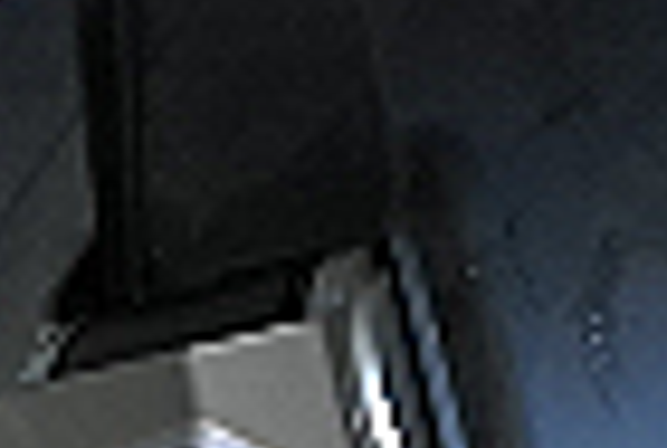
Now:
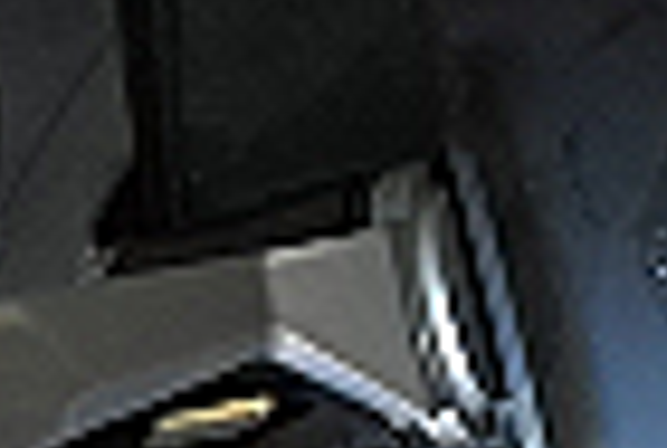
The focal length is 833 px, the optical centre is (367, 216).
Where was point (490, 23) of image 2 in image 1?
[435, 111]
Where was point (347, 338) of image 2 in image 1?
[273, 427]
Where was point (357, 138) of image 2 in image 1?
[311, 217]
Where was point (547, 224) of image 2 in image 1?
[489, 306]
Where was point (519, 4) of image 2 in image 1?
[462, 93]
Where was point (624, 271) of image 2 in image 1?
[563, 356]
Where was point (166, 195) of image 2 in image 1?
[126, 271]
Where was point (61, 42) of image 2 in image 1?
[29, 121]
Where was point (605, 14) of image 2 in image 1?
[543, 104]
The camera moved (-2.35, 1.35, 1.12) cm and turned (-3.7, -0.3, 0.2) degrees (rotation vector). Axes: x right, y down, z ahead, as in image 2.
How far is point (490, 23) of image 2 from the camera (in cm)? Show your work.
Match in image 1: (435, 111)
Lens distortion: small
Without the rotation = (435, 111) rotated by (3.7, 0.3, -0.2) degrees = (440, 56)
Shift in x = 440 - 490 = -50 px
Pixels from centre = 440 - 367 = 73 px
Depth = (focal length * move right - pixels from centre * move ahead) / shift = (833 * (-2.35) - 73 * 1.12) / (-50) = (-1957.55 - 81.76) / (-50) = -2039.31 / (-50) = 40.8 cm
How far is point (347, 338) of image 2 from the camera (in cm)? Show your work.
Match in image 1: (273, 427)
Lens distortion: small
Without the rotation = (273, 427) rotated by (3.7, 0.3, -0.2) degrees = (279, 371)
Shift in x = 279 - 347 = -68 px
Pixels from centre = 279 - 367 = -88 px
Depth = (focal length * move right - pixels from centre * move ahead) / shift = (833 * (-2.35) - (-88) * 1.12) / (-68) = (-1957.55 - (-98.56)) / (-68) = -1858.99 / (-68) = 27.3 cm
